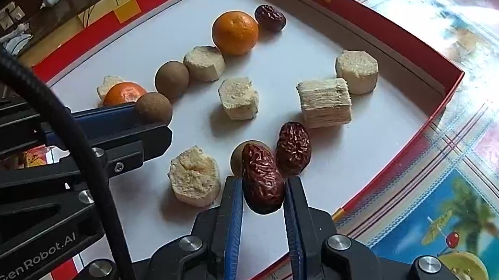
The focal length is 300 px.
### how wide the wrinkled red date at (261, 179) is (inches)?
0.7 inches

### Any idea how far the brown round fruit at (171, 82) is from the wrinkled red date at (261, 179) (inches)?
4.0 inches

### Looking at this photo, is the wrinkled red date at (261, 179) or the brown round fruit at (171, 82) farther from where the picture was taken?
The brown round fruit

